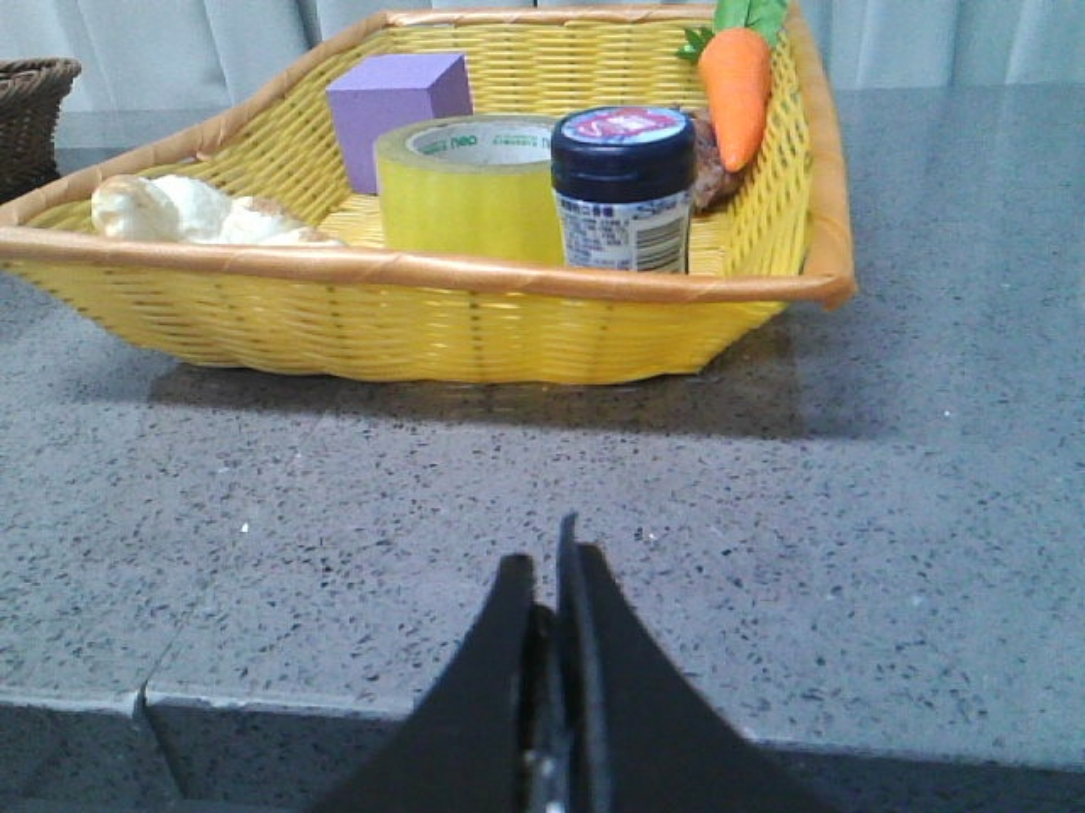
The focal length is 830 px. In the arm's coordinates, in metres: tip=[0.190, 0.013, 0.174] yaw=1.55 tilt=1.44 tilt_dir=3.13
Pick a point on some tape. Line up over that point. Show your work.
Tape: pixel (467, 188)
Going straight down, the gripper lands: below the image
Gap right in the image: about -0.032 m
Gap up in the image: about 0.238 m
Image right, in the arm's axes = (cos(yaw), sin(yaw)) = (cos(1.55), sin(1.55)) = (0.021, 1.000)
Image up, in the arm's axes = (-sin(yaw), cos(yaw)) = (-1.000, 0.021)
Move = gap right * image right + gap up * image up = -0.032 * (0.021, 1.000) + 0.238 * (-1.000, 0.021) = (-0.239, -0.027) m
New position = tip + move = (0.190, 0.013) + (-0.239, -0.027) = (-0.049, -0.014) m
Length of the move = sqrt((-0.239)^2 + (-0.027)^2) = 0.241 m
Already lined up (within 0.02 m)? 0.241 >= 0.02, so no
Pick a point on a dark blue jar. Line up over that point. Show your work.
Dark blue jar: pixel (623, 188)
Going straight down, the gripper lands: below the image
Gap right in the image: about 0.024 m
Gap up in the image: about 0.172 m
Image right, in the arm's axes = (cos(yaw), sin(yaw)) = (cos(1.55), sin(1.55)) = (0.021, 1.000)
Image up, in the arm's axes = (-sin(yaw), cos(yaw)) = (-1.000, 0.021)
Move = gap right * image right + gap up * image up = 0.024 * (0.021, 1.000) + 0.172 * (-1.000, 0.021) = (-0.171, 0.028) m
New position = tip + move = (0.190, 0.013) + (-0.171, 0.028) = (0.019, 0.041) m
Length of the move = sqrt((-0.171)^2 + 0.028^2) = 0.173 m
Already lined up (within 0.02 m)? 0.173 >= 0.02, so no
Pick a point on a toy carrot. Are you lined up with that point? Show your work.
Toy carrot: pixel (738, 88)
Going straight down, the gripper lands: below the image
Gap right in the image: about 0.098 m
Gap up in the image: about 0.362 m
Image right, in the arm's axes = (cos(yaw), sin(yaw)) = (cos(1.55), sin(1.55)) = (0.021, 1.000)
Image up, in the arm's axes = (-sin(yaw), cos(yaw)) = (-1.000, 0.021)
Move = gap right * image right + gap up * image up = 0.098 * (0.021, 1.000) + 0.362 * (-1.000, 0.021) = (-0.360, 0.106) m
New position = tip + move = (0.190, 0.013) + (-0.360, 0.106) = (-0.170, 0.119) m
Length of the move = sqrt((-0.360)^2 + 0.106^2) = 0.375 m
Lined up (within 0.02 m)? 0.375 >= 0.02, so no
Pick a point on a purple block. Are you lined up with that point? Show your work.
Purple block: pixel (394, 105)
Going straight down, the gripper lands: below the image
Gap right in the image: about -0.080 m
Gap up in the image: about 0.370 m
Image right, in the arm's axes = (cos(yaw), sin(yaw)) = (cos(1.55), sin(1.55)) = (0.021, 1.000)
Image up, in the arm's axes = (-sin(yaw), cos(yaw)) = (-1.000, 0.021)
Move = gap right * image right + gap up * image up = -0.080 * (0.021, 1.000) + 0.370 * (-1.000, 0.021) = (-0.372, -0.072) m
New position = tip + move = (0.190, 0.013) + (-0.372, -0.072) = (-0.182, -0.059) m
Length of the move = sqrt((-0.372)^2 + (-0.072)^2) = 0.379 m
Lined up (within 0.02 m)? 0.379 >= 0.02, so no
